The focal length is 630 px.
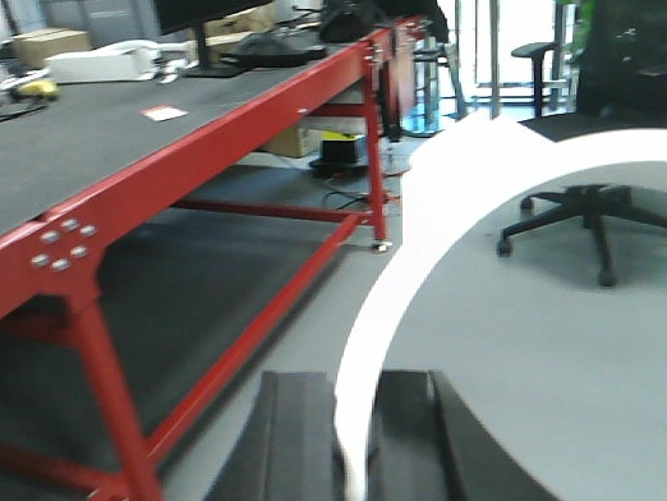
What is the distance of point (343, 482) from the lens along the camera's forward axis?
87mm

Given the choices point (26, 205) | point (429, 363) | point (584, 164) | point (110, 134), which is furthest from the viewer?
point (429, 363)

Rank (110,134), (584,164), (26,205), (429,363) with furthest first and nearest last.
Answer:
(429,363), (110,134), (26,205), (584,164)

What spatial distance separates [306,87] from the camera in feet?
5.38

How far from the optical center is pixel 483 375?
5.773 ft

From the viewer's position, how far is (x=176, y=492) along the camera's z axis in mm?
1562

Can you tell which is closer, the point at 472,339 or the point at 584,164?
the point at 584,164

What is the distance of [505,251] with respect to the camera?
7.598ft

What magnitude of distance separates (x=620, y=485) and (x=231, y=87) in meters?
1.31

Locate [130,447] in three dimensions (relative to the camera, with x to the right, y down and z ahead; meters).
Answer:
(-0.395, 0.386, 1.263)

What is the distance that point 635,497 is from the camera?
1353mm

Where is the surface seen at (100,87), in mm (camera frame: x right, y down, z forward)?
(-654, -459, 1812)

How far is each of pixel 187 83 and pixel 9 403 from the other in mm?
1070

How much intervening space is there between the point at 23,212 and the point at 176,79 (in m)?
0.94

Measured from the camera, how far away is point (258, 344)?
2034 mm

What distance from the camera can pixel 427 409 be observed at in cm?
9.7

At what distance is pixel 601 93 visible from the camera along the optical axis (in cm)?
234.1

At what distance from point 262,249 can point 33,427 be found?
1.09 metres

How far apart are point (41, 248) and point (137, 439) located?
1.626 ft

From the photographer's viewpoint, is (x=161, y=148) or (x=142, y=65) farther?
(x=142, y=65)

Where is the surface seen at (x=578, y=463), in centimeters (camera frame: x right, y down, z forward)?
(56.0, 48.7, 145.0)

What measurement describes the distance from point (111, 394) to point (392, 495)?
121.8 centimetres

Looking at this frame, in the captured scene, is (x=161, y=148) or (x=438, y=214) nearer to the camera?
(x=438, y=214)
